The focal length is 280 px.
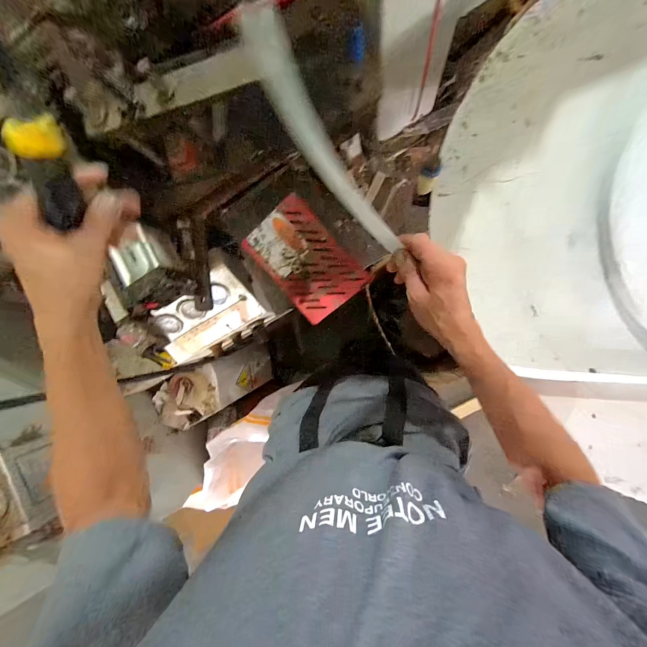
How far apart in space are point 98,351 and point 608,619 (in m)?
0.45

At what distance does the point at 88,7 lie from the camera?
39.3 cm

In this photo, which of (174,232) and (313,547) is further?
(174,232)

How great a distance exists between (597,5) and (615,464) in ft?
2.03

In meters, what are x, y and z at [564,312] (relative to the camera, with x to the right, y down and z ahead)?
(0.339, -0.015, 0.387)

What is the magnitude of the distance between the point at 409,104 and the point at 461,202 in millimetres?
414

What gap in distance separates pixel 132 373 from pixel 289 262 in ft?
1.88

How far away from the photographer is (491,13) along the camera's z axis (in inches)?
26.42

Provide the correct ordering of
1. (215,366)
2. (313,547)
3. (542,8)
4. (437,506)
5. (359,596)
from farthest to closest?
(215,366) > (542,8) > (437,506) > (313,547) > (359,596)

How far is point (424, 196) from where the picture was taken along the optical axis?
1.326 ft

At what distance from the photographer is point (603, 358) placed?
380 mm

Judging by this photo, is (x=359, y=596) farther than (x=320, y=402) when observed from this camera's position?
No

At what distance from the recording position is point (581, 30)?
14.64 inches

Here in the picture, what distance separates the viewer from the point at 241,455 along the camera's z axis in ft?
3.07

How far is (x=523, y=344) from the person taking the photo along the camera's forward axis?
0.40 meters

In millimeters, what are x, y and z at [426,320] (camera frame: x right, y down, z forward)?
(117, -4, 313)

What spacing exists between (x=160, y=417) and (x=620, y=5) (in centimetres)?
123.6

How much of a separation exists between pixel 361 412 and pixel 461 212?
0.33 metres

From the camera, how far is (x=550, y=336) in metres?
0.39

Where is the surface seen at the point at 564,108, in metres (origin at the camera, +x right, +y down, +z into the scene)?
(0.330, -0.295, 0.377)

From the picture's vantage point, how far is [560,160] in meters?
0.37

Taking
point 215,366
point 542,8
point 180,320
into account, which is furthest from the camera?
point 215,366

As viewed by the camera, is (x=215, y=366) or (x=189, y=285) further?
(x=215, y=366)
